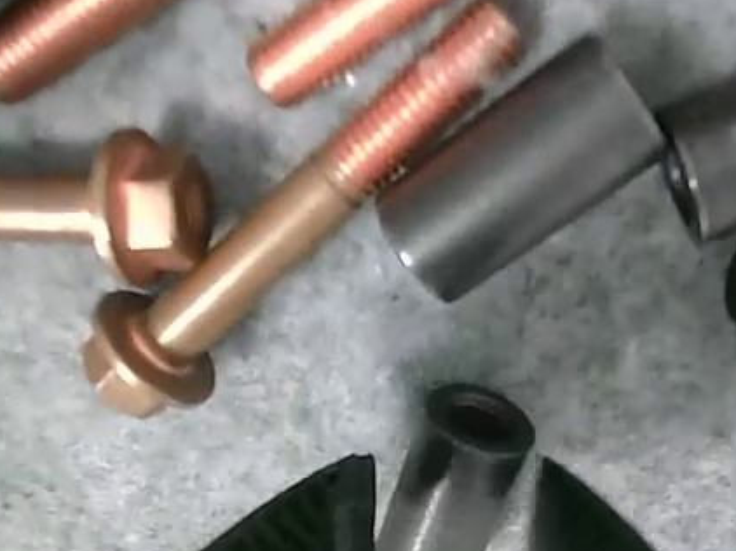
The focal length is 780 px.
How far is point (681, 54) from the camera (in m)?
0.103
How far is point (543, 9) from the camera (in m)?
0.101
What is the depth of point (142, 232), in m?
0.099
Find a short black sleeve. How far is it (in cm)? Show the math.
Location: (450, 496)
Edge pixels: (399, 479), (503, 515)
Size in pixels = √((503 − 399)² + (515 − 479)²) = 110 px
True size ≈ 1.7 cm
Depth = focal length × true size ÷ size in pixels = 780 × 1.7 ÷ 110 = 12.1 cm
